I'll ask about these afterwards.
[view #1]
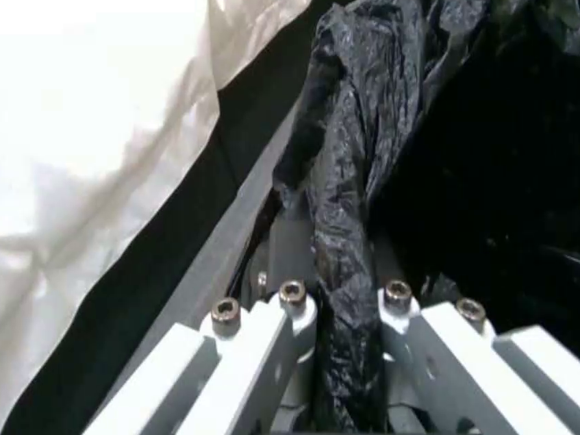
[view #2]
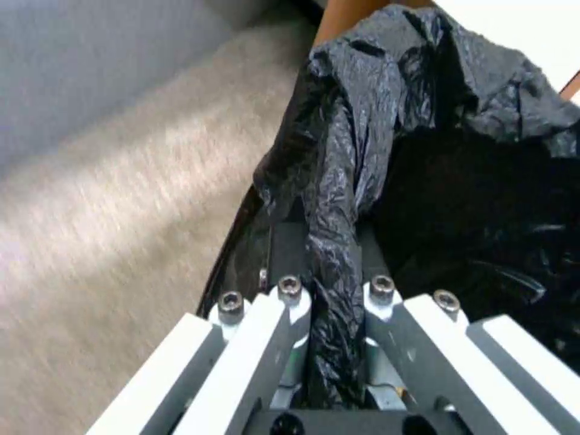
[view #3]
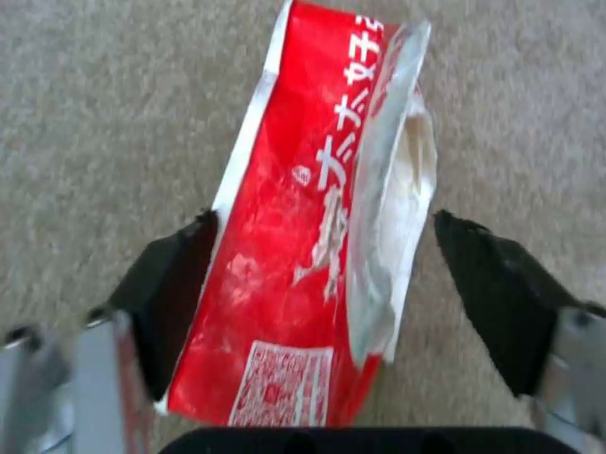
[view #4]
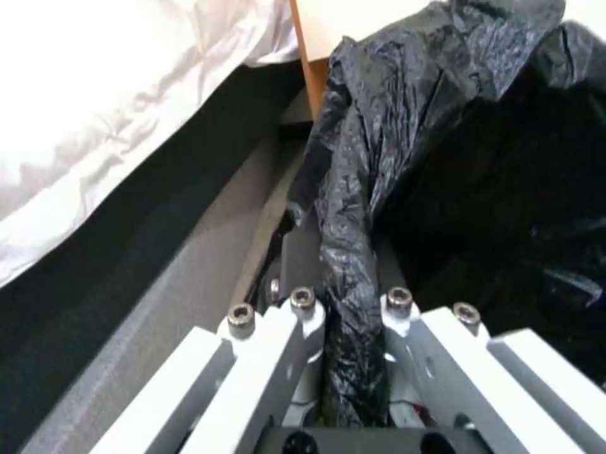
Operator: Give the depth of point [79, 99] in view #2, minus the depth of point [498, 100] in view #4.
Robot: 26.5 cm
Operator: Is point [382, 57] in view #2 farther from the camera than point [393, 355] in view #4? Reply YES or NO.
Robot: YES
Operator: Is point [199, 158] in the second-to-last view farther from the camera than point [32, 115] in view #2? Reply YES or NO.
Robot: NO
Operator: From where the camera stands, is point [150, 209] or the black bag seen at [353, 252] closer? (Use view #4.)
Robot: the black bag seen at [353, 252]
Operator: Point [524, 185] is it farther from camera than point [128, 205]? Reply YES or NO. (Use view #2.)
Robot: NO
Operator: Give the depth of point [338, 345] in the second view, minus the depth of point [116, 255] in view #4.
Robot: -28.2 cm
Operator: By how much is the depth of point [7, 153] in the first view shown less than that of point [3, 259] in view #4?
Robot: 4.0 cm
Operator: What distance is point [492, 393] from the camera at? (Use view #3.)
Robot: 13.1 cm
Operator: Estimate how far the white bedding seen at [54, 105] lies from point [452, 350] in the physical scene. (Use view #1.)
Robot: 27.2 cm
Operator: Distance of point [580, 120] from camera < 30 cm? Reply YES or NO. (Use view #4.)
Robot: YES
